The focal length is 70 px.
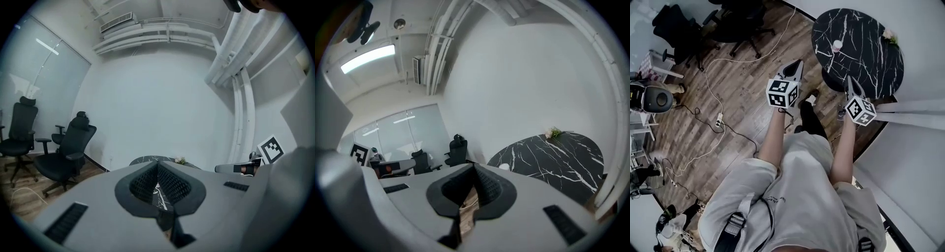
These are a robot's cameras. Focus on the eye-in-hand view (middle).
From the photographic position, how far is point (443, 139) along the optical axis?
2384mm

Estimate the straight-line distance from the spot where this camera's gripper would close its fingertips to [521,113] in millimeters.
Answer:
925

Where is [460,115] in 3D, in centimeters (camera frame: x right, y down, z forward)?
(-37.0, -29.8, 197.1)

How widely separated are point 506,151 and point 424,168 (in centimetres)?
205.9

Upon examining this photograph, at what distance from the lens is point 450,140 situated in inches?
97.77

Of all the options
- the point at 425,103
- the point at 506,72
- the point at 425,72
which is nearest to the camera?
the point at 506,72

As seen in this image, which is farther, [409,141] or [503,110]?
[409,141]

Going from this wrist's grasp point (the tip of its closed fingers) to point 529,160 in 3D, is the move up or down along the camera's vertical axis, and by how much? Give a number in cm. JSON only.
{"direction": "down", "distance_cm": 19.3}

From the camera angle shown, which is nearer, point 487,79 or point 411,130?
point 487,79

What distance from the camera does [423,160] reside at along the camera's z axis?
1.702 meters

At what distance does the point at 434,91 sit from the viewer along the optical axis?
2337 millimetres

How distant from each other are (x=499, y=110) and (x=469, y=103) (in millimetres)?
725

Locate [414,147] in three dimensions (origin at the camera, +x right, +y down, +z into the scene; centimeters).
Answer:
(-179.9, 61.2, 184.5)

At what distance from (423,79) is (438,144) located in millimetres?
2078

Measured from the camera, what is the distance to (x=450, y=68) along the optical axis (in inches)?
67.54

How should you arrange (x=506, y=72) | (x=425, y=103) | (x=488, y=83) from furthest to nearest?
(x=425, y=103), (x=488, y=83), (x=506, y=72)

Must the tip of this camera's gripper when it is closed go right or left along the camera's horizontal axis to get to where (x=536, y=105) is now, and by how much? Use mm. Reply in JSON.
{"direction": "right", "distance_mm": 670}

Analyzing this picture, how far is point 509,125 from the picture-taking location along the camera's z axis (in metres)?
0.984

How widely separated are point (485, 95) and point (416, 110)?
228.9cm

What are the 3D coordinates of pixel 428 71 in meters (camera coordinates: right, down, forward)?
(-1.183, -1.433, 1.488)

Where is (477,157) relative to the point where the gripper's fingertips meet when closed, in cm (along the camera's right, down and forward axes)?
(10.1, 80.4, 185.2)

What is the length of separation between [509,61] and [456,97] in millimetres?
1508

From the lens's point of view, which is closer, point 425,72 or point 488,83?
point 488,83

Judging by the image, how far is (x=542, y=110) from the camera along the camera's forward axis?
2.011 ft

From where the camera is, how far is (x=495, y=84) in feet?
3.097

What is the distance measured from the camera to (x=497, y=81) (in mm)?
910

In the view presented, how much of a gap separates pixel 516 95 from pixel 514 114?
232 millimetres
